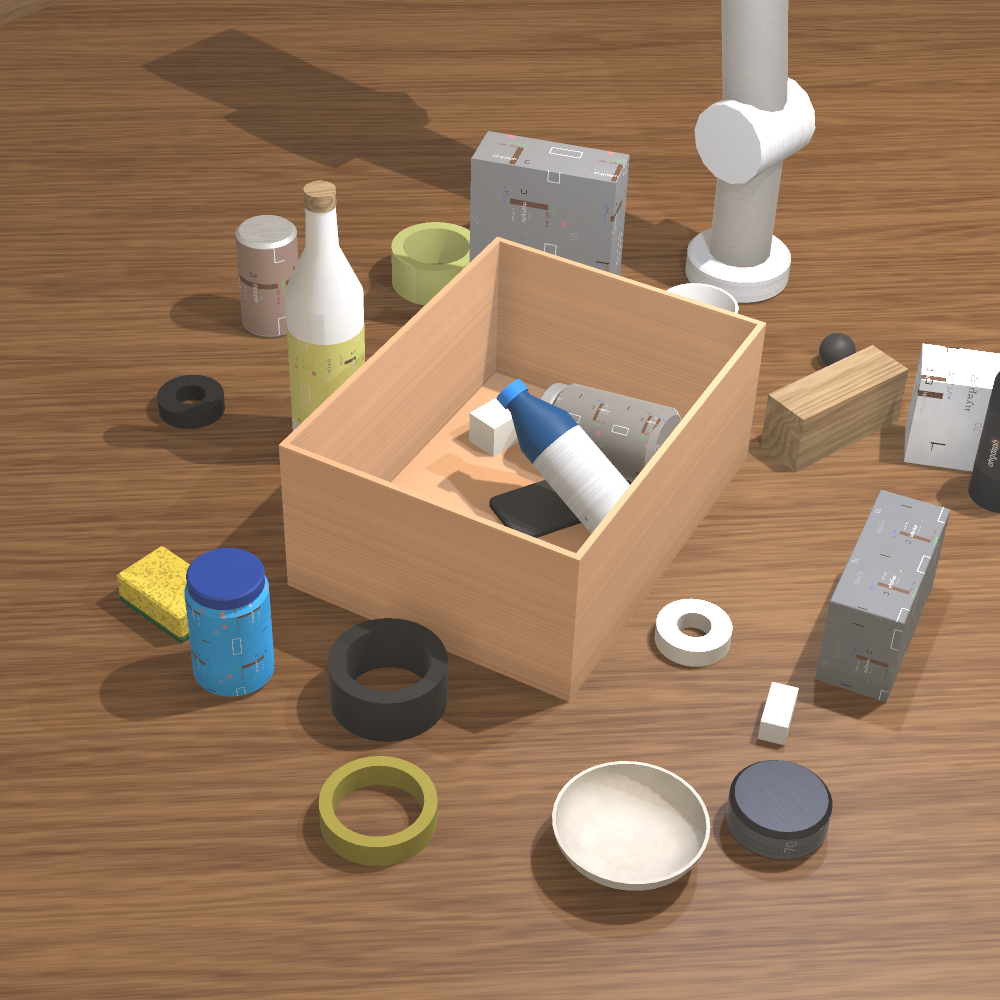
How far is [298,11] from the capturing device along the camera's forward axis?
8.838ft

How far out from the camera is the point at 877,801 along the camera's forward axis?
1.59 m

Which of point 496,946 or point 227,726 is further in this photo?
point 227,726

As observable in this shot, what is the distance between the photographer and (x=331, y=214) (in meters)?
1.76

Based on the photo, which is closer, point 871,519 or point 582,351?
point 871,519

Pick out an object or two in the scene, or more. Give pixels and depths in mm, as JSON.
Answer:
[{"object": "box", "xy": [881, 595], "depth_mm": 1642}, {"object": "block", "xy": [492, 428], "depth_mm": 1906}]

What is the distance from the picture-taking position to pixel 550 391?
1.89 metres

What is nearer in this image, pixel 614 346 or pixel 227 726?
pixel 227 726

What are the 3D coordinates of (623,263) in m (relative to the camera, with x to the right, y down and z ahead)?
(0.146, -0.279, 2.214)

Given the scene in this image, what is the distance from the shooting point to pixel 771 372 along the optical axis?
2056 millimetres

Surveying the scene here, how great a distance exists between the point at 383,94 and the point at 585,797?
4.117 feet

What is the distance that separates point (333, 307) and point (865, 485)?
0.57 m

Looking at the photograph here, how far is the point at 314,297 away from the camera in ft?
5.88

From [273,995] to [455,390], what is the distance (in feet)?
2.40

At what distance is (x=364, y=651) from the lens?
1.67 meters

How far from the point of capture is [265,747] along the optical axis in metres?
1.62

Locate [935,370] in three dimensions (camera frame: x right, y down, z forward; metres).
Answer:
(0.437, -0.130, 1.884)

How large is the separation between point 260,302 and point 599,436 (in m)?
0.44
